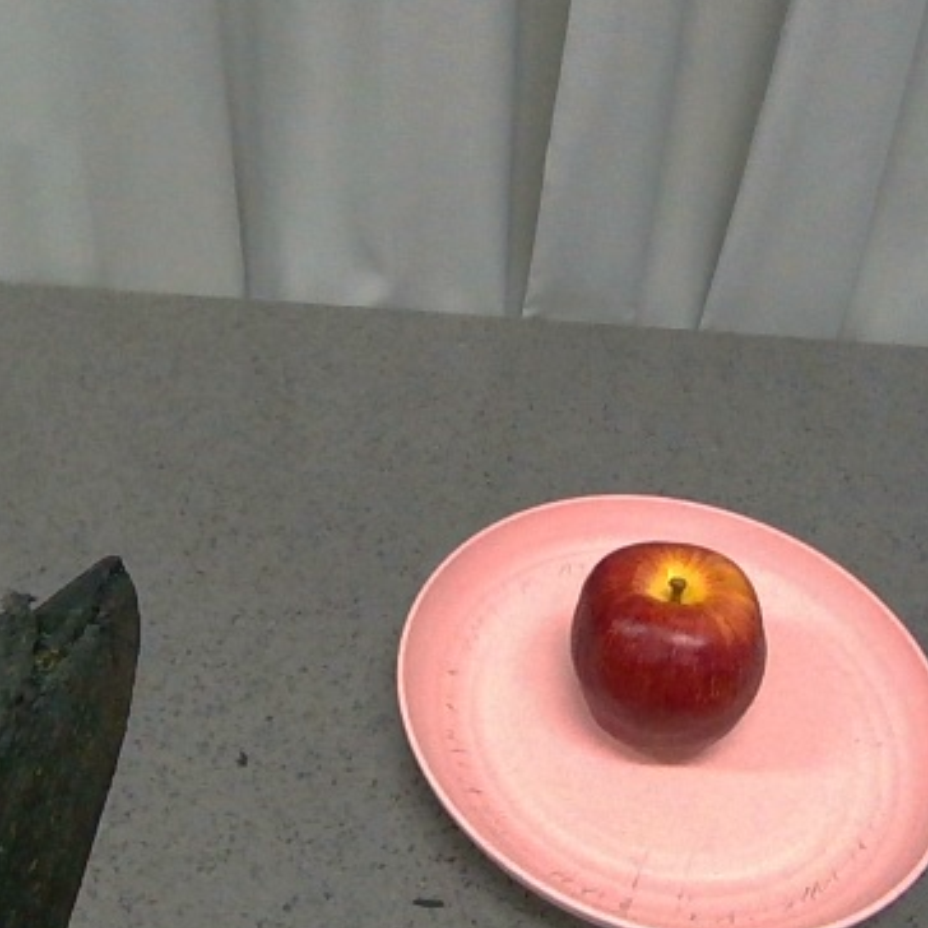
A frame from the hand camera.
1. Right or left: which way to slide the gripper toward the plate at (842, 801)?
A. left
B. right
B
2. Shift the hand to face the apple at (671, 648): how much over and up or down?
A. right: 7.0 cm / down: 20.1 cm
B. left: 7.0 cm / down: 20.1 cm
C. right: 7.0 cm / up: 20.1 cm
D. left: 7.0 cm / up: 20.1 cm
A
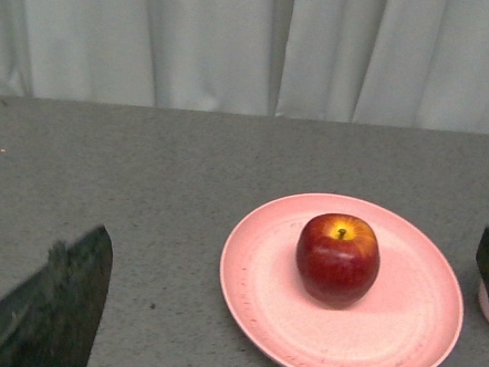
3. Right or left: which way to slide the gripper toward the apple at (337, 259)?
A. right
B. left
A
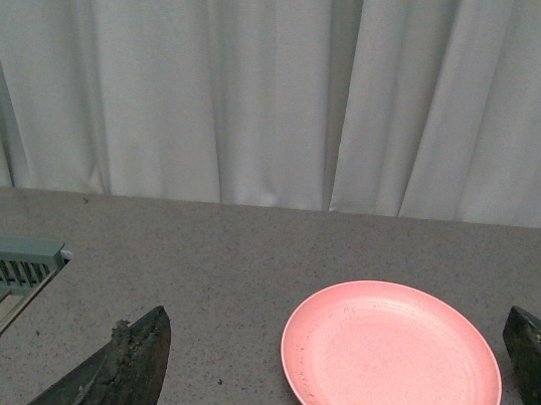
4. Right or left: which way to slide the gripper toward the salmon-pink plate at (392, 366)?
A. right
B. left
A
